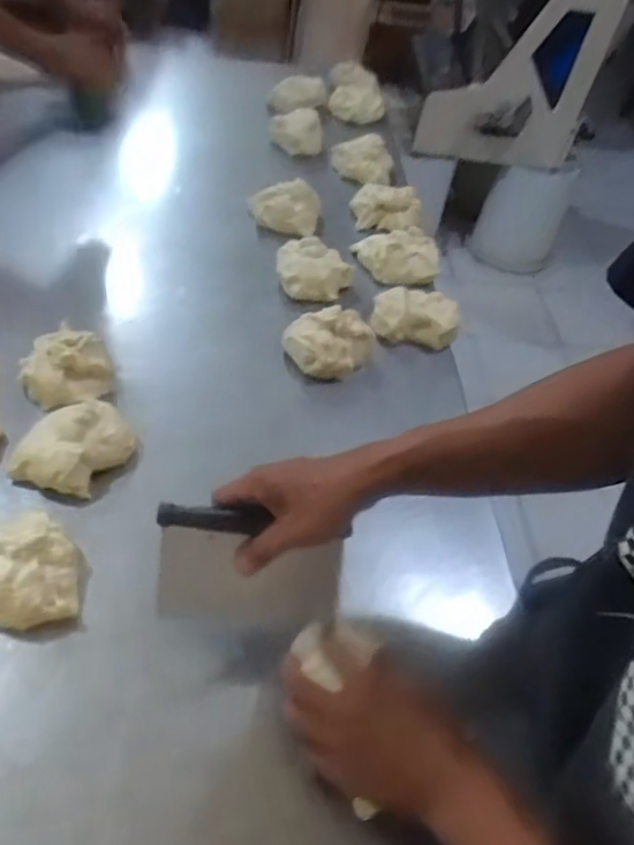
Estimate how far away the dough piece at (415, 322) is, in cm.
90.7
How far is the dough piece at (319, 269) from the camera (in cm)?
95.9
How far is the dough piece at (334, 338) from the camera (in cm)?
85.5
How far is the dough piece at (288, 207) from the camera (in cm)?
106.5
